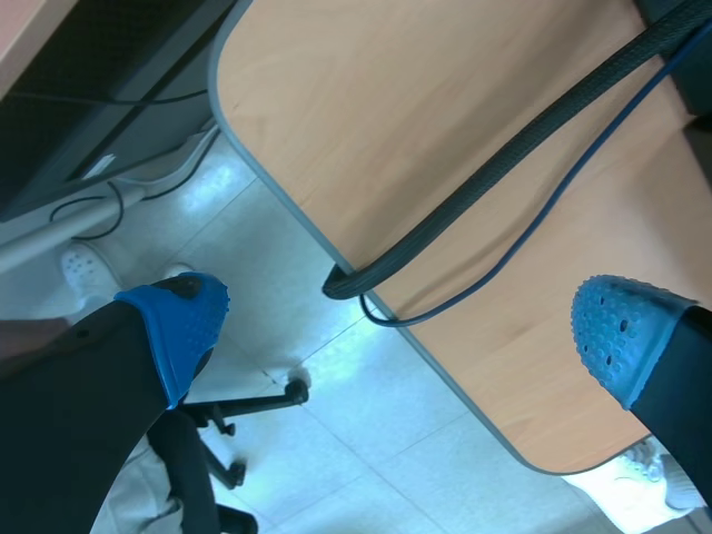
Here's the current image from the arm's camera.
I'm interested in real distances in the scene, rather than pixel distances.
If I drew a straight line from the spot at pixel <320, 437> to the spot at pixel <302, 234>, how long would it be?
641 mm
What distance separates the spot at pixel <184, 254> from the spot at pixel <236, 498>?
875 mm
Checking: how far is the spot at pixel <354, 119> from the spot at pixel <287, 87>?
47 mm
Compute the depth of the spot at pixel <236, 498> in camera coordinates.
1451 mm
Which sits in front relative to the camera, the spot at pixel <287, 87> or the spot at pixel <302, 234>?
The spot at pixel <287, 87>
